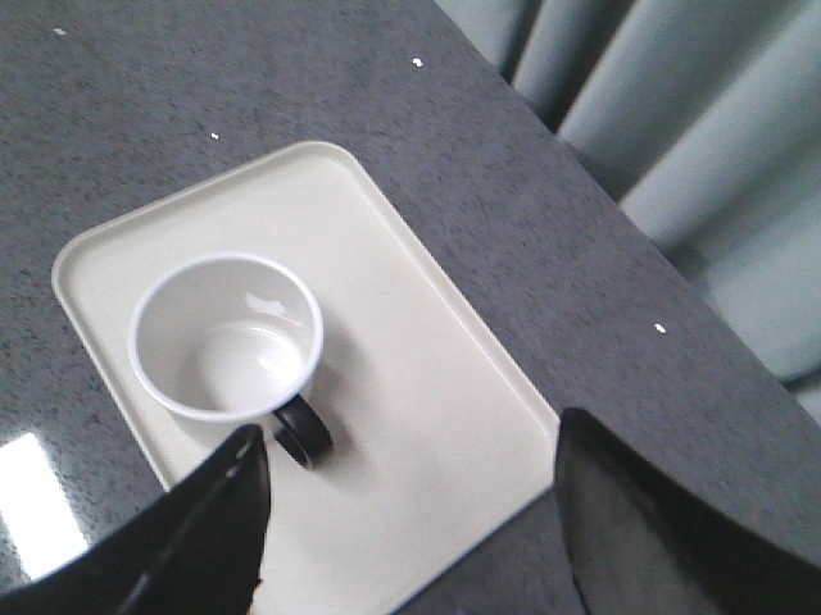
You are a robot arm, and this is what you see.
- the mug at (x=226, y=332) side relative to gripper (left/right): left
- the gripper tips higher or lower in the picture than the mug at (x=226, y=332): lower
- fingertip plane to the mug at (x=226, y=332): 0.276 meters
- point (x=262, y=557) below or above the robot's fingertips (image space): below
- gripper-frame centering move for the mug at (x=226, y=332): 0.122 meters left / 0.097 meters down
